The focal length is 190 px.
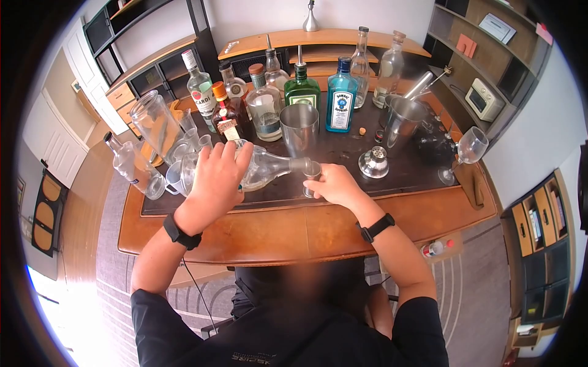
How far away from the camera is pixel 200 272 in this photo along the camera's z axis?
757 mm

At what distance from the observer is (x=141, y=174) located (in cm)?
43.0

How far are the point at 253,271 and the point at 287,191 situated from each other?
28.2 cm

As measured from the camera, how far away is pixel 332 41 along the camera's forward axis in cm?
112.0

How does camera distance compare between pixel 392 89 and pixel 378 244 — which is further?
pixel 392 89

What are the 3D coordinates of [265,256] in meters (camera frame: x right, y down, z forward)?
(-0.089, 0.155, 0.393)

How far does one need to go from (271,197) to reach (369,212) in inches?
9.46

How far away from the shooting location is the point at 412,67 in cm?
131.0

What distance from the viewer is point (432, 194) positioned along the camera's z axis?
44.8 centimetres

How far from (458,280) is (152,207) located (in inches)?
68.27

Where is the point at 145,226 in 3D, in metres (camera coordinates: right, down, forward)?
(-0.500, 0.126, 0.420)

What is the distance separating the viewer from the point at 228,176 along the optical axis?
268 millimetres

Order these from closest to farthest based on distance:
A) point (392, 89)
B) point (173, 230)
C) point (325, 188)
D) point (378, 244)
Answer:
point (173, 230) < point (378, 244) < point (325, 188) < point (392, 89)

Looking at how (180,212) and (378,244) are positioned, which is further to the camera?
(378,244)

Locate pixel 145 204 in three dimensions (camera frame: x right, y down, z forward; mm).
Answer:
(-537, 60, 459)

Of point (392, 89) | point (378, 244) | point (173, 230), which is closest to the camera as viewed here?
point (173, 230)

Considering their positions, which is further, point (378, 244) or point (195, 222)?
point (378, 244)

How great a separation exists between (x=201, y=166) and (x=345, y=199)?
256 millimetres

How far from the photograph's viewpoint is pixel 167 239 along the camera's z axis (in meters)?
0.22

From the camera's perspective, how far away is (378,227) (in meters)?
0.33

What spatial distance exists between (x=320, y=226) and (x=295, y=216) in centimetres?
6.4

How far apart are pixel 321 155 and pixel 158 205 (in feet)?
1.76

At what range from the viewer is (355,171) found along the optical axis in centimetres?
50.0
